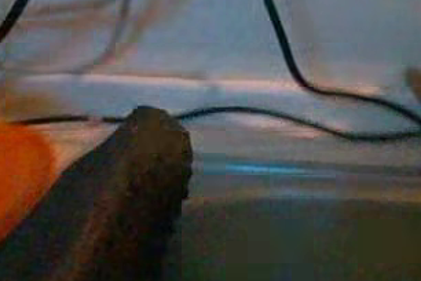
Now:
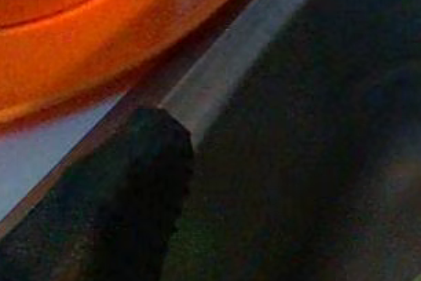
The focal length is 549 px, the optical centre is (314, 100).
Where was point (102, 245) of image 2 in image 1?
on the gripper
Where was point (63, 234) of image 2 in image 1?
on the gripper
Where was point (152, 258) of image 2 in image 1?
on the gripper
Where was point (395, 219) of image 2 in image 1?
out of view
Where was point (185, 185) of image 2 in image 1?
on the gripper
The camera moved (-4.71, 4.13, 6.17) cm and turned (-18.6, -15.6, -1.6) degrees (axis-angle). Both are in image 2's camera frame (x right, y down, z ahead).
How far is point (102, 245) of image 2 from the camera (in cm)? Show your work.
Same point in image 1: it moves with the camera, so can't triangulate
Depth: about 6.7 cm
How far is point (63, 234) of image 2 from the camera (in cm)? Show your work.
Same point in image 1: it moves with the camera, so can't triangulate
Depth: about 6.5 cm
